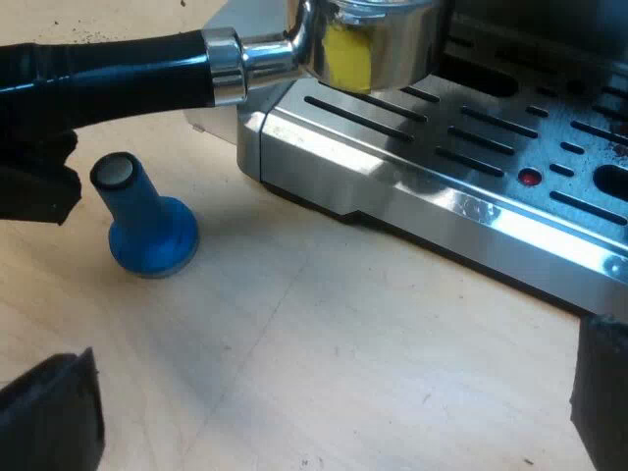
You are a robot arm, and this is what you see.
How much is the distance from the spot at (x=549, y=399) to the spot at (x=427, y=282) (mm)?
Answer:
about 85mm
What's the z-distance of the spot at (x=532, y=118) from the camera (mm)?
Answer:
about 319mm
How far does the spot at (x=529, y=98) lie from the point of view of this shot (mm)?
Answer:
about 326mm
